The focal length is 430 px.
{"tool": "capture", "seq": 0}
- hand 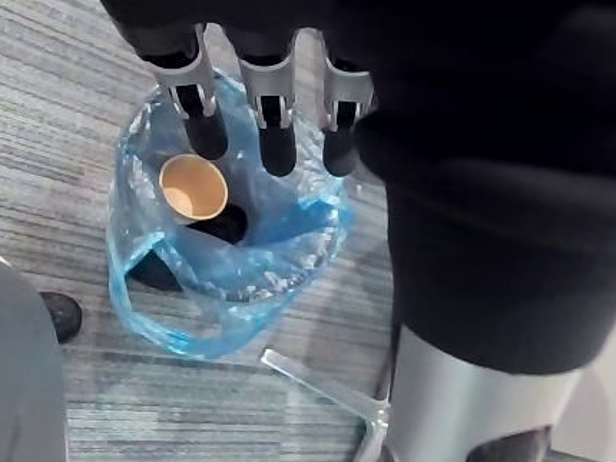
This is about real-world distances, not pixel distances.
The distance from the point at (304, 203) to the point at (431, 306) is 428 mm.
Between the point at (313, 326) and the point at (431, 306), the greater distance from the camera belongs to the point at (313, 326).
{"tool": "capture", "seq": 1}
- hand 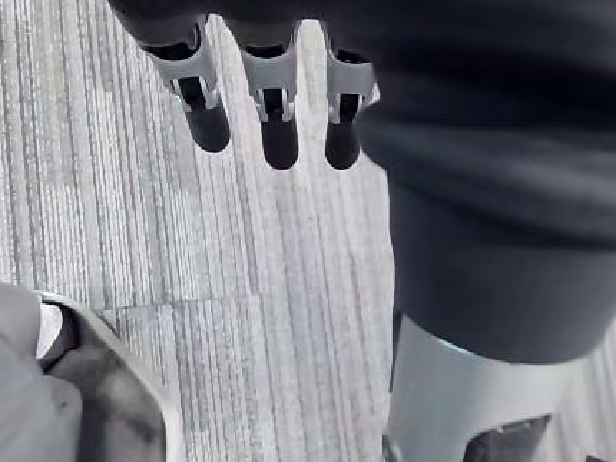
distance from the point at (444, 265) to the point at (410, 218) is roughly 8 mm
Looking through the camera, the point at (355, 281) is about 541 mm away.
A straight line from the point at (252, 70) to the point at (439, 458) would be 115 mm long.
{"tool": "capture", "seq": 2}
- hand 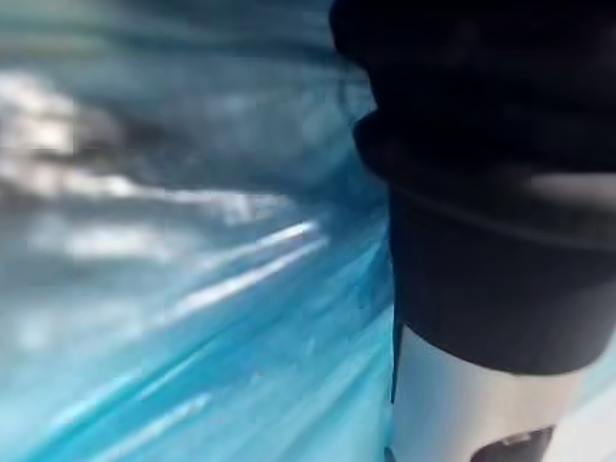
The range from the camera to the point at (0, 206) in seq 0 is 561 mm.
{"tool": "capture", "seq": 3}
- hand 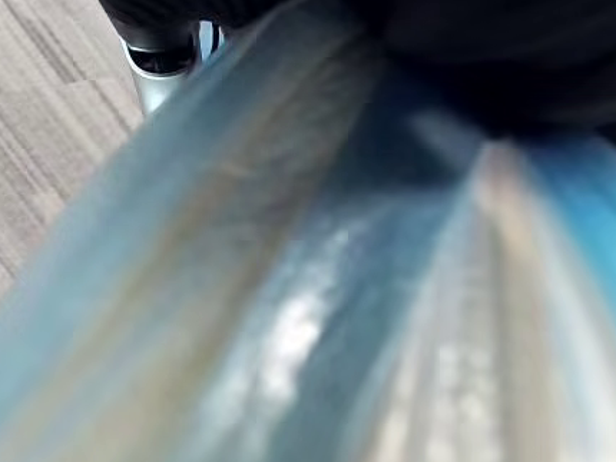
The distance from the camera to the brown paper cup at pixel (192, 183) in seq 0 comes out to 576 mm.
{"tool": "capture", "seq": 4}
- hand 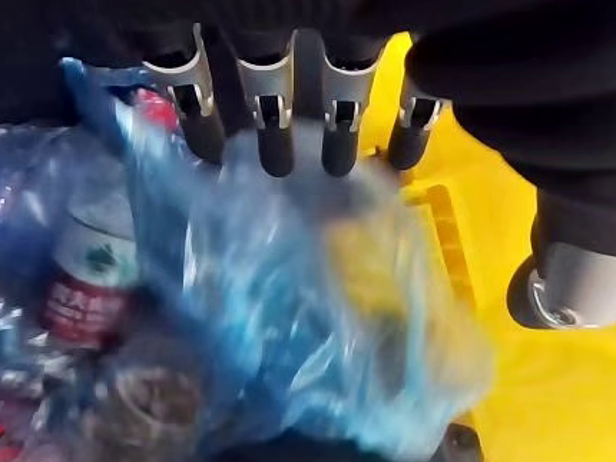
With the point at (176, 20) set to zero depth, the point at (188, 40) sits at 35 mm.
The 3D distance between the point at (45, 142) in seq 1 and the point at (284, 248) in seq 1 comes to 241 mm.
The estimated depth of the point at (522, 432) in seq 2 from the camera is 84 mm.
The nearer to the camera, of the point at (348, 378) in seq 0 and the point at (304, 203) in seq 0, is the point at (304, 203) in seq 0.
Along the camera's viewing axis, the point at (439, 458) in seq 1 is 80 mm out.
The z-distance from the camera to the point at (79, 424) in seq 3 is 79 mm.
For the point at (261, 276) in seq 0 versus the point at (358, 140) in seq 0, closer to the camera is the point at (358, 140) in seq 0.
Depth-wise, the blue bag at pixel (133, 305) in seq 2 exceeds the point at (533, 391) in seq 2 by 26 mm.
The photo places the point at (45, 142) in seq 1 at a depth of 407 mm.
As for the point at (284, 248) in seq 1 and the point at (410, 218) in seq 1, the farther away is the point at (284, 248) in seq 1.
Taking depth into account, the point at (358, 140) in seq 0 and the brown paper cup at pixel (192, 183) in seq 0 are 534 mm apart.
